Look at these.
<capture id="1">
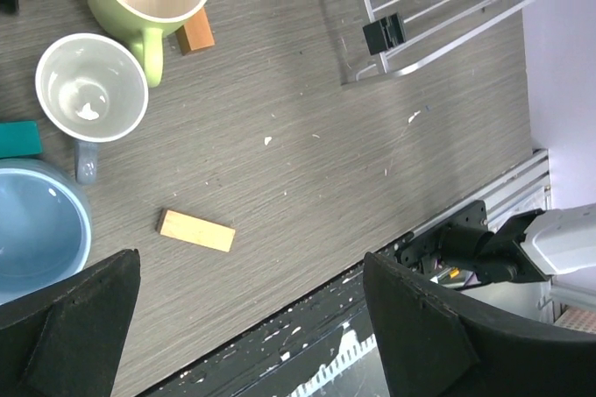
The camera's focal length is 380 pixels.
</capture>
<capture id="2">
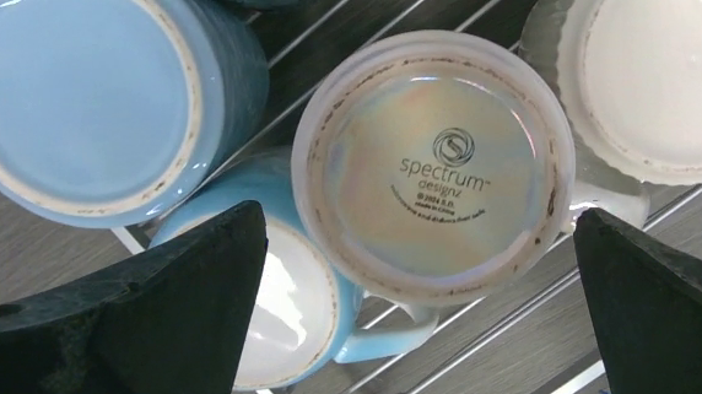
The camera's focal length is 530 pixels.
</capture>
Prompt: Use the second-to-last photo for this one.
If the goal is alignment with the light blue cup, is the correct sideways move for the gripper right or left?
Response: Left

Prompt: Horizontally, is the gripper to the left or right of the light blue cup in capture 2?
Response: Right

